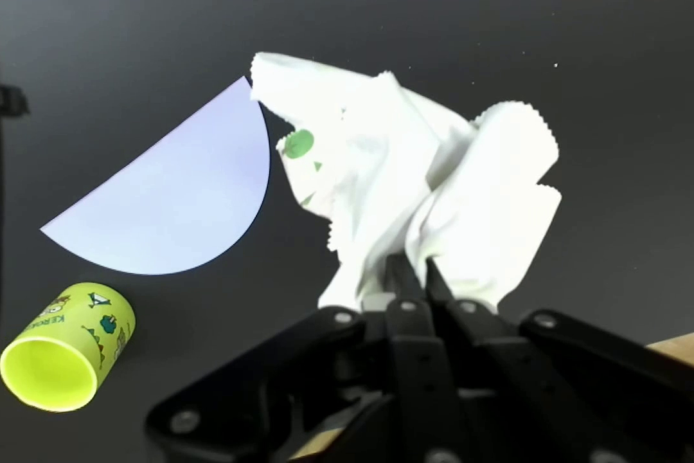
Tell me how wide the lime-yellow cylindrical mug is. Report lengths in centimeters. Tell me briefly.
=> The width of the lime-yellow cylindrical mug is 8.6 cm.
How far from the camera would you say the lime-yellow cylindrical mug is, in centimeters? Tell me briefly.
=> The lime-yellow cylindrical mug has a depth from the camera of 45.5 cm.
